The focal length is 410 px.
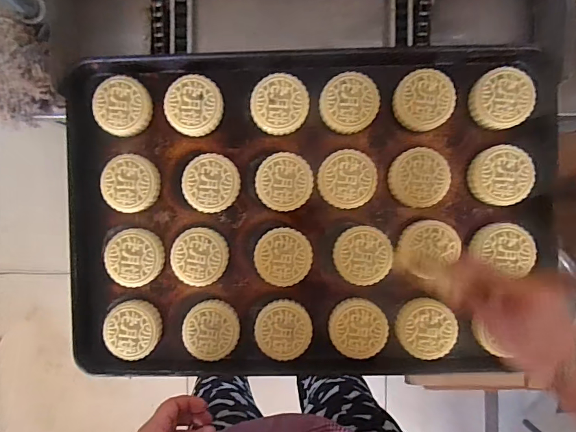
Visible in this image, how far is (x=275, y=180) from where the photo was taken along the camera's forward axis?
50.3cm

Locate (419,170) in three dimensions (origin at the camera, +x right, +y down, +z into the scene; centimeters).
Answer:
(15.9, -5.6, 50.4)

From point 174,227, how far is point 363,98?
29.0cm

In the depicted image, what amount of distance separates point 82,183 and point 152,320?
196mm

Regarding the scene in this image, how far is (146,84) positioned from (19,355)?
111.3 cm

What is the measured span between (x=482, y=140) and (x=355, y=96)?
0.174 metres

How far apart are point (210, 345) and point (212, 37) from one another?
0.413 meters

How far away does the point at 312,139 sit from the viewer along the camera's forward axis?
1.734 ft

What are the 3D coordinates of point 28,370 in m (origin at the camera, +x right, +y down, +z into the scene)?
(-0.795, 0.473, 1.220)

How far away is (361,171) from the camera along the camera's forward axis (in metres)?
0.503

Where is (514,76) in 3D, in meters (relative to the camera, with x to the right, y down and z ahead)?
(0.272, -0.168, 0.504)

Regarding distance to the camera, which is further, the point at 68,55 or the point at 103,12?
the point at 103,12

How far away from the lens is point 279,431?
0.583 metres

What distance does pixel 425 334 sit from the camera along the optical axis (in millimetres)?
507

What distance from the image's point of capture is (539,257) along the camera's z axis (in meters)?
0.512

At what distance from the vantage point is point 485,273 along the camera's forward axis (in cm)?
38.8

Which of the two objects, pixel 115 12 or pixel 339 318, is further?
pixel 115 12

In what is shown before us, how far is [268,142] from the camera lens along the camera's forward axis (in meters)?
0.532

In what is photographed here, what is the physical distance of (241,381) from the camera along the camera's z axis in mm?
919

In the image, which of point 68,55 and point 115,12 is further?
point 115,12

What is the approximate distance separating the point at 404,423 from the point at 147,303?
1.138 m
